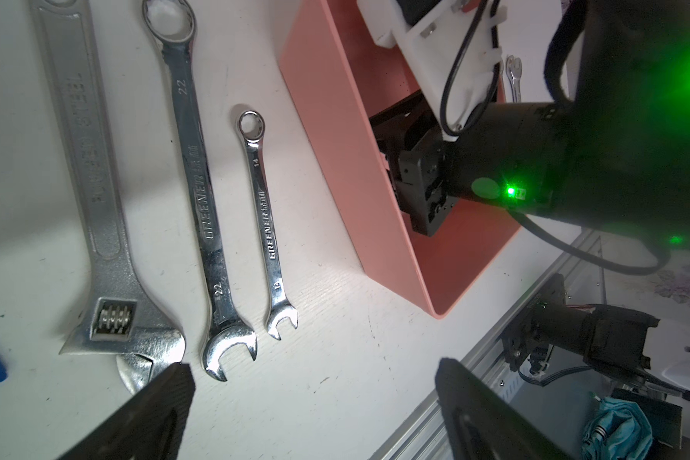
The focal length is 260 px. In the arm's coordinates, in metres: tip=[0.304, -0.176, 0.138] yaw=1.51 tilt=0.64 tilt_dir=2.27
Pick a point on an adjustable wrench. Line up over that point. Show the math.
Adjustable wrench: pixel (91, 178)
Going straight down, the gripper lands at: (241, 287)
Offset right in the image ≈ -0.091 m
Offset up in the image ≈ 0.077 m
Image right, in the arm's axes = (cos(yaw), sin(yaw)) = (cos(1.51), sin(1.51)) = (0.061, 0.998)
Image up, in the arm's axes = (-sin(yaw), cos(yaw)) = (-0.998, 0.061)
Move = offset right * image right + offset up * image up = -0.091 * (0.061, 0.998) + 0.077 * (-0.998, 0.061) = (-0.082, -0.086) m
Target = tip + move = (0.304, -0.176) + (-0.082, -0.086) = (0.222, -0.262) m
Length of the move = sqrt((-0.082)^2 + (-0.086)^2) = 0.119 m
Lined up already (within 0.02 m)? 0.119 >= 0.02, so no
